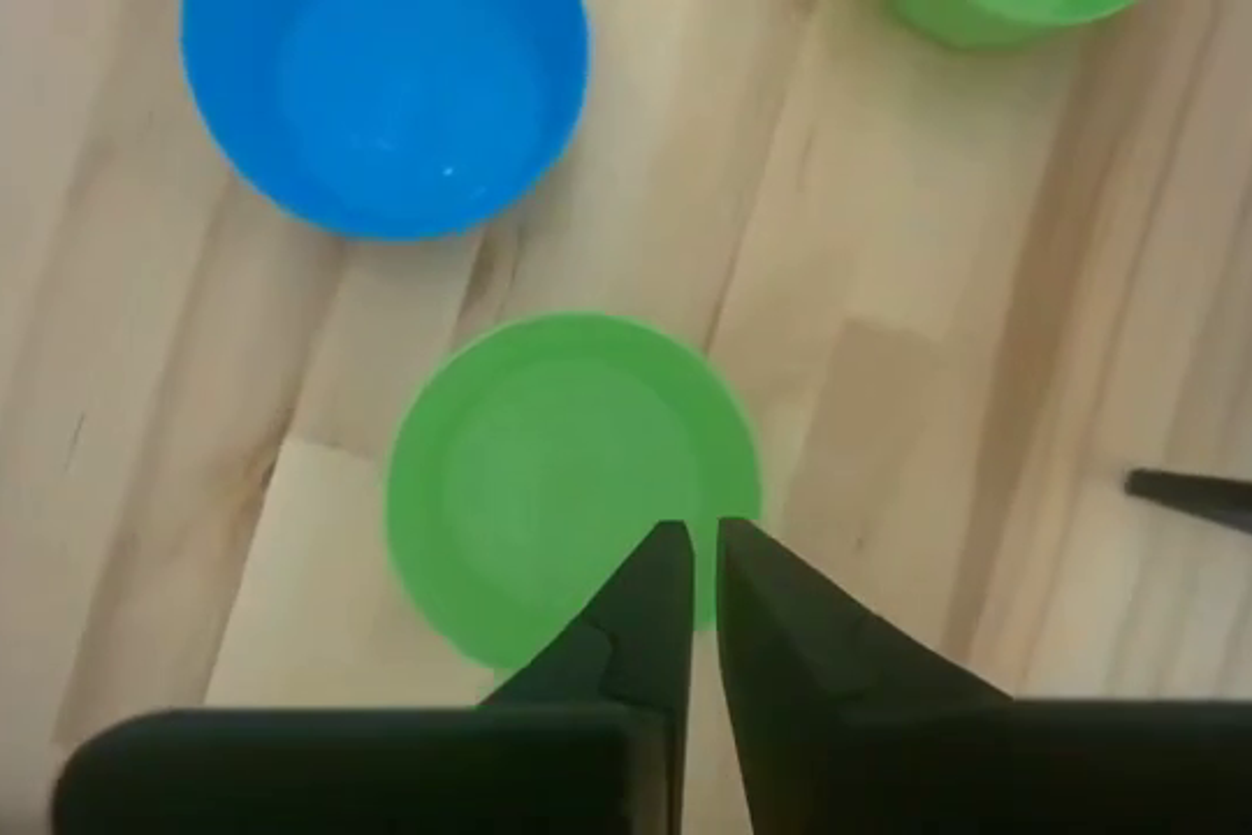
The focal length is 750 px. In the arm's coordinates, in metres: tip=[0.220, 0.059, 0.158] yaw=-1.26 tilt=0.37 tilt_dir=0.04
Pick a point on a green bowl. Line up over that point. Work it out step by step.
Green bowl: pixel (562, 485)
Spot straight below the gripper: (618, 469)
Offset right in the image ≈ -0.021 m
Offset up in the image ≈ -0.006 m
Image right, in the arm's axes = (cos(yaw), sin(yaw)) = (cos(-1.26), sin(-1.26)) = (0.306, -0.952)
Image up, in the arm's axes = (-sin(yaw), cos(yaw)) = (0.952, 0.306)
Move = offset right * image right + offset up * image up = -0.021 * (0.306, -0.952) + (-0.006) * (0.952, 0.306) = (-0.012, 0.018) m
Target = tip + move = (0.220, 0.059) + (-0.012, 0.018) = (0.208, 0.077) m
Length of the move = sqrt((-0.012)^2 + 0.018^2) = 0.022 m
Lined up to begin with (within 0.02 m)? 0.022 >= 0.02, so no
